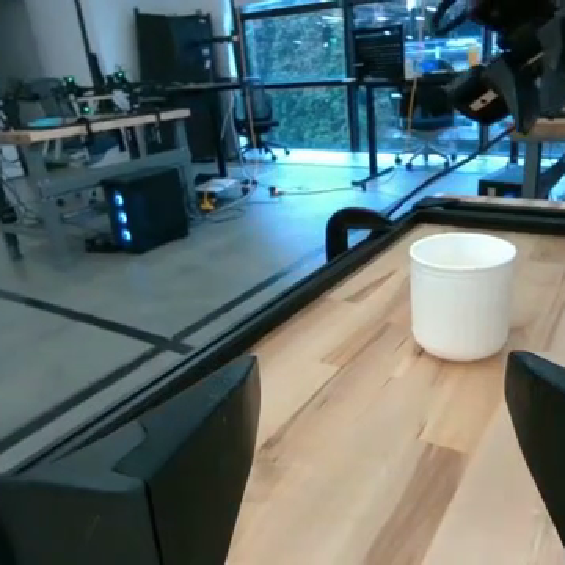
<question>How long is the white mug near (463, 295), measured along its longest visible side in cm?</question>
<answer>roughly 11.6 cm</answer>
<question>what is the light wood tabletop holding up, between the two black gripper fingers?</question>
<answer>a white cup is sitting on the wooden tabletop.</answer>
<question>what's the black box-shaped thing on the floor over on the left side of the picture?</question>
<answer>it looks like a desktop computer tower.</answer>
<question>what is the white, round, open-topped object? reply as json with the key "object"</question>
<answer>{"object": "cup"}</answer>
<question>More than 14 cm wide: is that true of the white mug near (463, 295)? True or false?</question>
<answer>false</answer>
